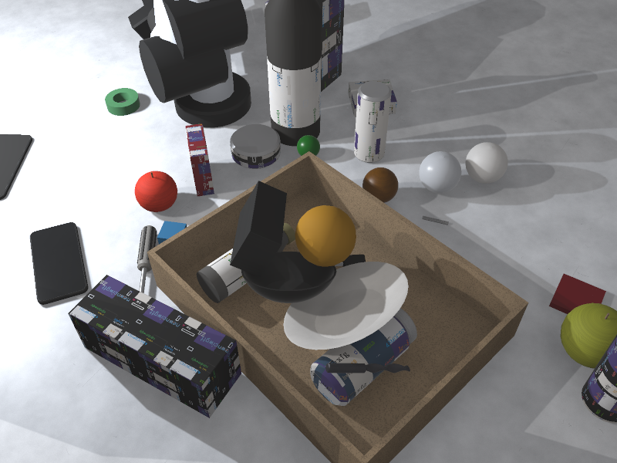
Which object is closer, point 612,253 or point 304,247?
point 304,247

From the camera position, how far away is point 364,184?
3.261 ft

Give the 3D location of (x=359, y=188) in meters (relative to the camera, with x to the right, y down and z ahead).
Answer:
(0.074, -0.063, 0.933)

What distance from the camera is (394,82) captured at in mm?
1241

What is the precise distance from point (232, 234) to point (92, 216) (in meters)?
0.23

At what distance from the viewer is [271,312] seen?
2.862ft

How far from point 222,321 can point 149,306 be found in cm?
9.4

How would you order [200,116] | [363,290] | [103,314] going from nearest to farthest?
[103,314], [363,290], [200,116]

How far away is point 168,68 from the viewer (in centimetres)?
103.3

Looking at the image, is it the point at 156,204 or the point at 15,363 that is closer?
the point at 15,363

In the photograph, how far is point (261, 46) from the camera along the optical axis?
4.365 ft

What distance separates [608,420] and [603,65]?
801mm

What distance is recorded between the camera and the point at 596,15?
55.59 inches

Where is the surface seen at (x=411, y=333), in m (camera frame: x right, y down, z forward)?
(0.129, 0.128, 0.796)

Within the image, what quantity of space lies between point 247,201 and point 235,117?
12.49 inches

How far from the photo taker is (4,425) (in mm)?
765

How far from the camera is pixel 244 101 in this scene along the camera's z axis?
1.15 metres
